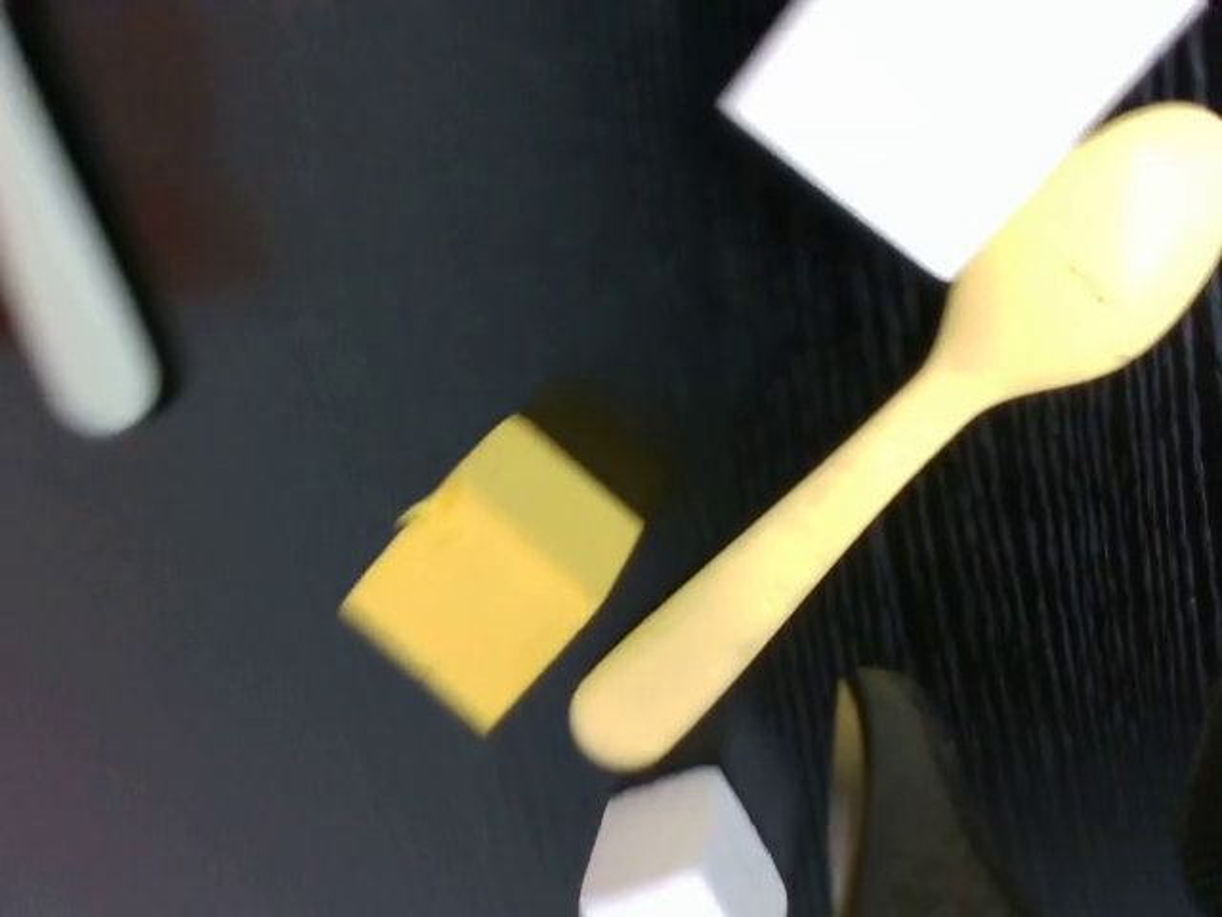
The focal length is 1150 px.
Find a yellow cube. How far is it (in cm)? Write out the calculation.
Location: (493, 566)
Opposite edges: (418, 503), (571, 639)
Span in the image = √((571 − 418)² + (639 − 503)²) = 205 px
True span ≈ 3.9 cm
Distance from the camera = focal length × true span / span in the image = 1150 × 3.9 / 205 = 21.9 cm
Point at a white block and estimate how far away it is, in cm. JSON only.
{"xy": [955, 106], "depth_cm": 17.7}
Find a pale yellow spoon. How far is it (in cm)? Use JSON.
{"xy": [898, 423], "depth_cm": 20.7}
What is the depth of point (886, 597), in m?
0.226
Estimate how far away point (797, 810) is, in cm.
24.6
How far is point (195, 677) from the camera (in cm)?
27.4
